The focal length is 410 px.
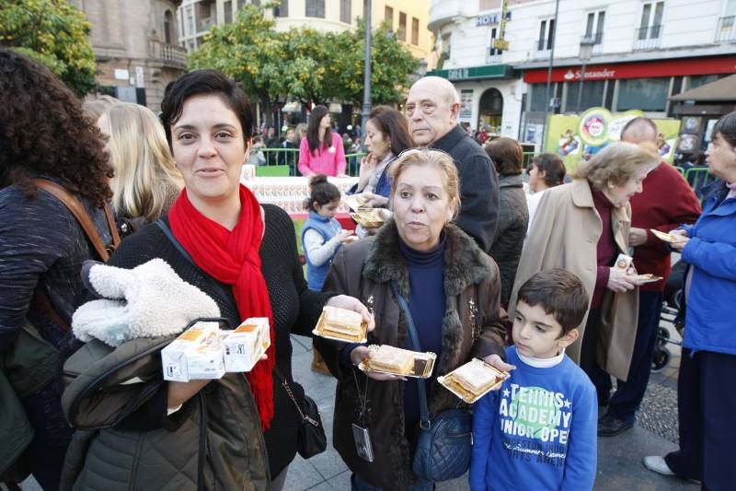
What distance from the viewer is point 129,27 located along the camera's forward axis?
28453 mm

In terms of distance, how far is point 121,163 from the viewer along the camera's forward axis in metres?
2.59

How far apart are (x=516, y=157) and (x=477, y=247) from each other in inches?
80.8

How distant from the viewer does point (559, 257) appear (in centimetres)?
291

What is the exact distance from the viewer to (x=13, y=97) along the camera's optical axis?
166 centimetres

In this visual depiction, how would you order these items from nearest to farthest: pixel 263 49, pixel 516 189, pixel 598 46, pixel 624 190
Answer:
pixel 624 190, pixel 516 189, pixel 263 49, pixel 598 46

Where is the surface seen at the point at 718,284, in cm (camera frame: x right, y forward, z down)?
(206, 243, 23)

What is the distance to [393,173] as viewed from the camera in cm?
207

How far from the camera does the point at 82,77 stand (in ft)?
53.5

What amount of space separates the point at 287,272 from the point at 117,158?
62.8 inches

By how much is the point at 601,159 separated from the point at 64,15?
18914 millimetres

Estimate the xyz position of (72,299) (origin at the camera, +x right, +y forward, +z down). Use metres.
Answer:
(-1.19, 1.66, 0.22)

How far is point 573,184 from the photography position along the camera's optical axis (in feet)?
9.57

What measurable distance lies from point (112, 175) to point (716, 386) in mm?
3539

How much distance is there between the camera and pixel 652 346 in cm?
330

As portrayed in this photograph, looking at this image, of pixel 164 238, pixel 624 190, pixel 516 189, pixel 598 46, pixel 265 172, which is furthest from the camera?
pixel 598 46

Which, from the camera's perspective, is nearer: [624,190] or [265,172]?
[624,190]

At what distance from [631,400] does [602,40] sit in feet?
96.2

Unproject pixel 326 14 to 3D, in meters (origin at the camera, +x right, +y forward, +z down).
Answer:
(-3.32, 32.81, -18.34)

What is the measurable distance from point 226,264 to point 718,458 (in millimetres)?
2985

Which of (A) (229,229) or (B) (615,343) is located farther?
(B) (615,343)

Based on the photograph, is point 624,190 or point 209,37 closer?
point 624,190

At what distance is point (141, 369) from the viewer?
1.03 meters
